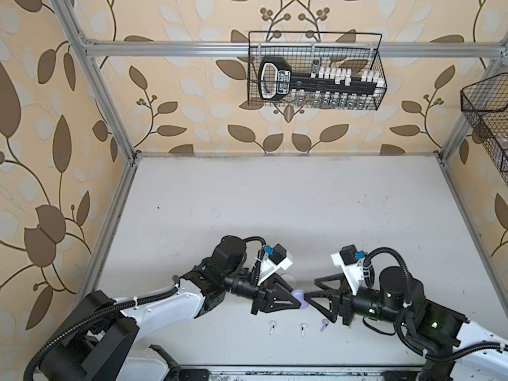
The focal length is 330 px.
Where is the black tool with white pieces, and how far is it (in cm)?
(277, 79), 84.7 cm
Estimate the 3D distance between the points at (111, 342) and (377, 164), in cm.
103.2
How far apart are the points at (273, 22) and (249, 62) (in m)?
0.126
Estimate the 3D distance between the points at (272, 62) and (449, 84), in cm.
59.8
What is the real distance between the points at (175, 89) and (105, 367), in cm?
83.8
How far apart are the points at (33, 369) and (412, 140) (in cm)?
120.7
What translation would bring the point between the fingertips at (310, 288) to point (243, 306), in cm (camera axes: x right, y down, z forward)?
-14.4, 3.1, -2.4
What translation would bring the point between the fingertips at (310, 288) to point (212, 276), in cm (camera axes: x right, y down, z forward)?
-20.8, -3.7, -3.9
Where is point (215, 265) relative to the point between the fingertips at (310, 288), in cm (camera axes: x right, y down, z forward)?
-20.0, -6.4, -5.1
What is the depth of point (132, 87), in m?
1.043
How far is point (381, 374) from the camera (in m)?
0.778
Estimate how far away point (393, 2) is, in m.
0.851
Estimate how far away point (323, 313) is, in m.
0.669
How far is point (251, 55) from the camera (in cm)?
93.4
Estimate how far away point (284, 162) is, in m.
1.214
